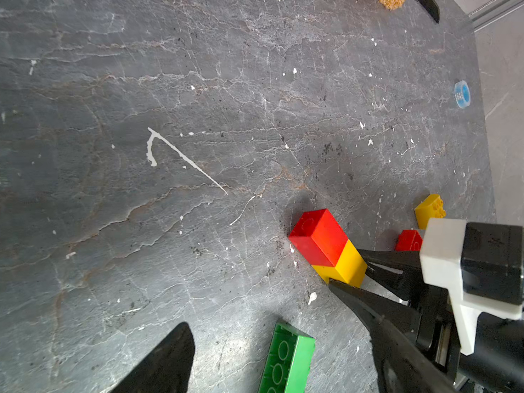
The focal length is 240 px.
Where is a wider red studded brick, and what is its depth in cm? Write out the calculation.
Location: (318, 238)
Endpoints: (301, 216), (338, 259)
Size in the image = sqrt((338 - 301)**2 + (259 - 216)**2) = 57 px
Real size ~ 4.9 cm
Distance = focal length * real size / size in the image = 240 * 4.9 / 57 = 20.6 cm
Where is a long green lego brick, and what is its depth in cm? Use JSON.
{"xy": [292, 346], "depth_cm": 18.5}
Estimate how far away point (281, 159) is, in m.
0.23
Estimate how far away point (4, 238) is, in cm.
12.2
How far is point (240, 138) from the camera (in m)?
0.20
